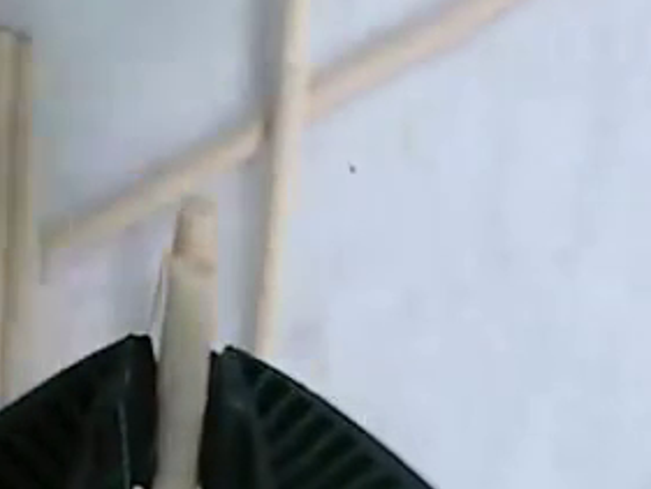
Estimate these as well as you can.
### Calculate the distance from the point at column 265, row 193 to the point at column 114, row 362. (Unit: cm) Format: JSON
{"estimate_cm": 6.3}

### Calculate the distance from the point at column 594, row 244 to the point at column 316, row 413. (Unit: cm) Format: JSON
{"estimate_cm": 8.2}

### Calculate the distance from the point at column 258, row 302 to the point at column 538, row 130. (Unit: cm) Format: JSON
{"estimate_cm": 5.7}

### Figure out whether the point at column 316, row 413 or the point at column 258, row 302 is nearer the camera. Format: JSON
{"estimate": "point at column 316, row 413"}

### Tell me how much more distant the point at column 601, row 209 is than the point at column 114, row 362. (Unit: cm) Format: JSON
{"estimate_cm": 5.7}

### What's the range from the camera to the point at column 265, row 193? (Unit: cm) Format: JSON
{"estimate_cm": 18.5}

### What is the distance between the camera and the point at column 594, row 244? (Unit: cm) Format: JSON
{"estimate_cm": 18.7}

